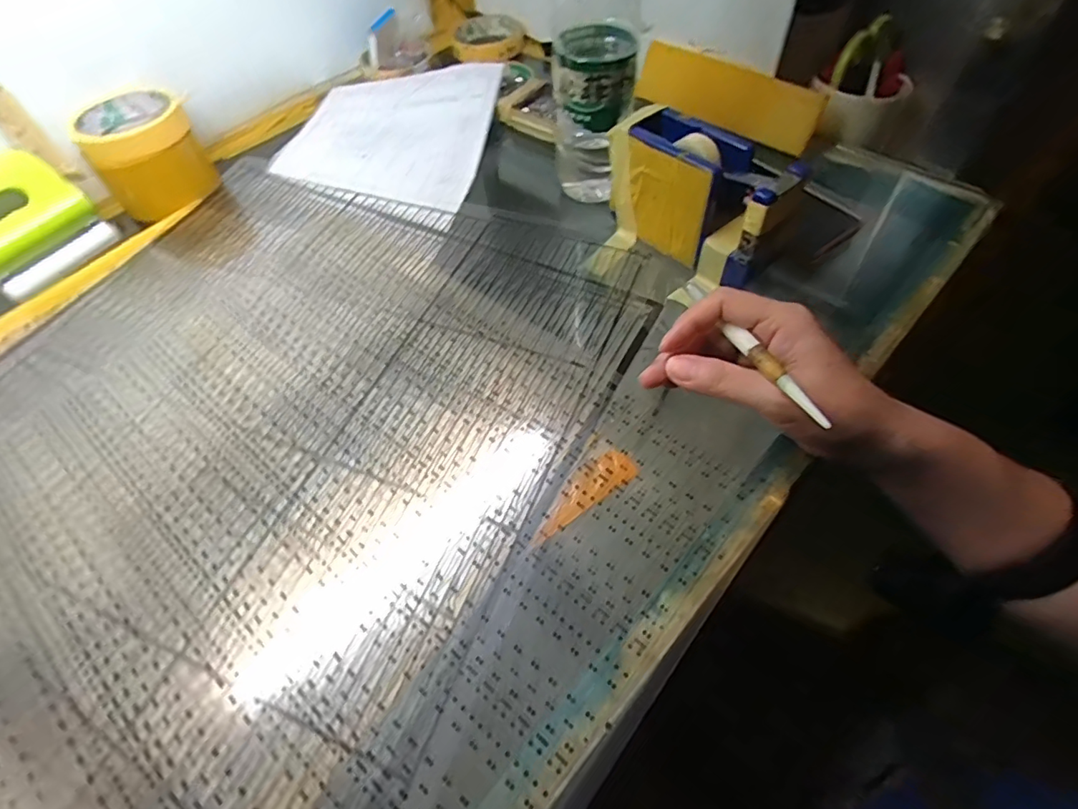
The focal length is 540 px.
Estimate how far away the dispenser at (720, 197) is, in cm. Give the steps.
Opposite edges: (609, 149), (795, 226)
Physical size ~ 14.5 cm
Size in pixels = sqrt((795 - 609)**2 + (226 - 149)**2) = 201 px
Distance from the camera = focal length * physical size / size in pixels = 540 * 14.5 / 201 = 39.0 cm
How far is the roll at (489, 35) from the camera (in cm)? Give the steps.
Opposite edges: (453, 38), (524, 38)
Physical size ~ 8.7 cm
Size in pixels = 524 - 453 = 71 px
Distance from the camera = focal length * physical size / size in pixels = 540 * 8.7 / 71 = 66.2 cm
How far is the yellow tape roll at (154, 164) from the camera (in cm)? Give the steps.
Opposite edges: (113, 94), (174, 212)
Physical size ~ 12.4 cm
Size in pixels = sqrt((174 - 113)**2 + (212 - 94)**2) = 133 px
Distance from the camera = focal length * physical size / size in pixels = 540 * 12.4 / 133 = 50.3 cm
